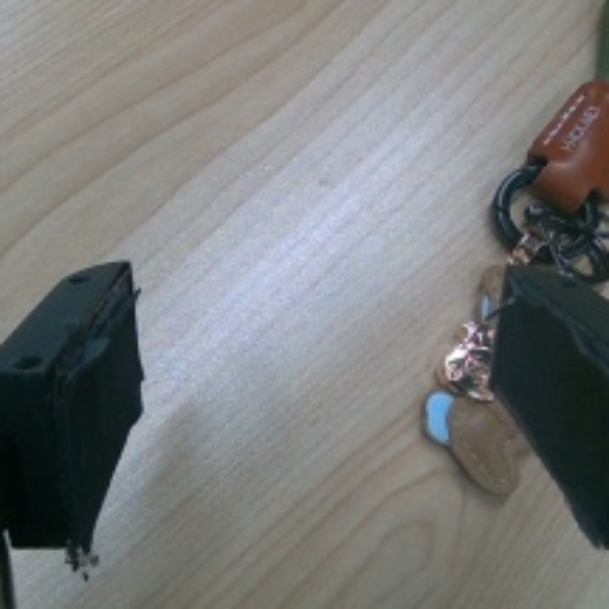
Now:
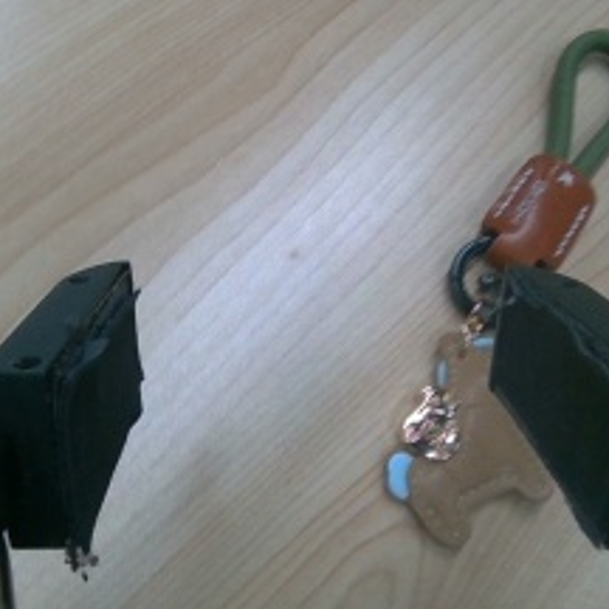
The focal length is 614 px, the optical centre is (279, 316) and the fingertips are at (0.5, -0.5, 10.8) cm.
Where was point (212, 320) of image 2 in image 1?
[232, 246]
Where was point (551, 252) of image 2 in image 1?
[606, 182]
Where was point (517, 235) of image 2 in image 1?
[568, 164]
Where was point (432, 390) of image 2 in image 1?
[475, 326]
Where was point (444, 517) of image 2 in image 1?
[488, 463]
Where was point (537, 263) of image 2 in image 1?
[589, 195]
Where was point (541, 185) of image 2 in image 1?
[595, 112]
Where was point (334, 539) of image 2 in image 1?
[365, 485]
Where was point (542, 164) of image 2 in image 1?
[595, 91]
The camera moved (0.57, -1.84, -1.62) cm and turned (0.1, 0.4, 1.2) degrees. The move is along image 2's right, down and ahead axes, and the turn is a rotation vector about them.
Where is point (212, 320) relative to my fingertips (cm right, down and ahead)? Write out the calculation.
Match in image 1: (232, 246)
Lens distortion: small
Without the rotation = (232, 246) rotated by (-0.1, -0.4, -1.2) degrees = (226, 248)
Shift in y = 248 - 320 = -72 px
Pixels from centre = 248 - 316 = -68 px
Depth = (focal length * move down - pixels from centre * move ahead) / shift = (614 * (-1.84) - (-68) * (-1.62)) / (-72) = (-1129.76 - 110.16) / (-72) = -1239.92 / (-72) = 17.2 cm
Right of the camera = (x - centre x) * depth / focal length = (212 - 279) * 17.2 / 614 = -1.9 cm
Down from the camera = (y - centre y) * depth / focal length = (320 - 316) * 17.2 / 614 = 0.1 cm
Offset = (right, down, depth) - fingertips = (-1.9, 0.1, 17.2) - (0.5, -0.5, 10.8) = (-2.4, 0.6, 6.4) cm
Would the fingertips close on that exact spot? no
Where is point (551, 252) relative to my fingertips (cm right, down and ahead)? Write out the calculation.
Match in image 1: (606, 182)
Lens distortion: small
Without the rotation = (606, 182) rotated by (-0.1, -0.4, -1.2) degrees = (598, 177)
Shift in y = 177 - 252 = -75 px
Pixels from centre = 177 - 316 = -139 px
Depth = (focal length * move down - pixels from centre * move ahead) / shift = (614 * (-1.84) - (-139) * (-1.62)) / (-75) = (-1129.76 - 225.18) / (-75) = -1354.94 / (-75) = 18.1 cm
Right of the camera = (x - centre x) * depth / focal length = (551 - 279) * 18.1 / 614 = 8.0 cm
Down from the camera = (y - centre y) * depth / focal length = (252 - 316) * 18.1 / 614 = -1.9 cm
Offset = (right, down, depth) - fingertips = (8.0, -1.9, 18.1) - (0.5, -0.5, 10.8) = (7.5, -1.4, 7.3) cm
Would the fingertips close on that exact spot? no
